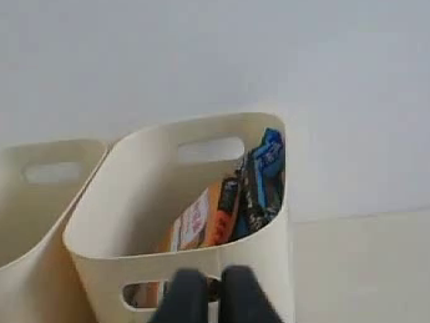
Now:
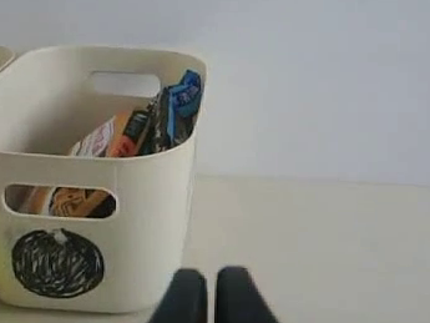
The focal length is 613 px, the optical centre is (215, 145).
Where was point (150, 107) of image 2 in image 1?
[238, 173]
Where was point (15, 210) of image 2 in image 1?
[134, 305]
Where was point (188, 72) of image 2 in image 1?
[268, 131]
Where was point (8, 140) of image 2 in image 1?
[116, 232]
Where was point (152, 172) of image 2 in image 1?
[252, 253]
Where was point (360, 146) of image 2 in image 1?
out of view
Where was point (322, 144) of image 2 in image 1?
[416, 171]
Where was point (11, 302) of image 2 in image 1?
out of view
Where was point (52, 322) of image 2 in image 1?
out of view
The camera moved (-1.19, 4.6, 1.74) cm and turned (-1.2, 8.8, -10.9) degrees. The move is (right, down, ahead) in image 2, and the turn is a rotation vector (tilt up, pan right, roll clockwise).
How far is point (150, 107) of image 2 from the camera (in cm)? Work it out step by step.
Match in image 1: (238, 173)
Lens distortion: small
Without the rotation = (238, 173) rotated by (1.2, -8.8, 10.9) degrees = (140, 155)
Disparity in y = 155 − 107 = 48 px
Pixels from centre = 155 − 145 = 10 px
Depth = (focal length × move down − pixels from centre × move ahead) ÷ disparity = (613 × 4.6 − 10 × 1.74) ÷ 48 = (2819.8 − 17.4) ÷ 48 = 2802.4 ÷ 48 = 58.4 cm
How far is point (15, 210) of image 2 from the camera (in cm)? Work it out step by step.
Match in image 1: (134, 305)
Lens distortion: small
Without the rotation = (134, 305) rotated by (1.2, -8.8, 10.9) degrees = (8, 269)
Disparity in y = 269 − 210 = 59 px
Pixels from centre = 269 − 145 = 124 px
Depth = (focal length × move down − pixels from centre × move ahead) ÷ disparity = (613 × 4.6 − 124 × 1.74) ÷ 59 = (2819.8 − 215.76) ÷ 59 = 2604.04 ÷ 59 = 44.1 cm
